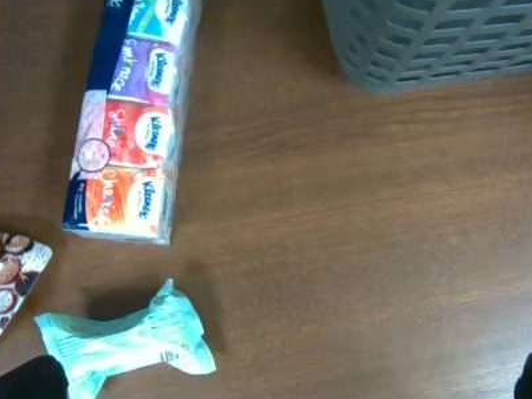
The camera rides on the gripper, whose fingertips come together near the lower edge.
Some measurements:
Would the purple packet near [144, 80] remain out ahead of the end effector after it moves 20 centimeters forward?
yep
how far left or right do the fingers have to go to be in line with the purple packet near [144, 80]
left by 0.131 meters
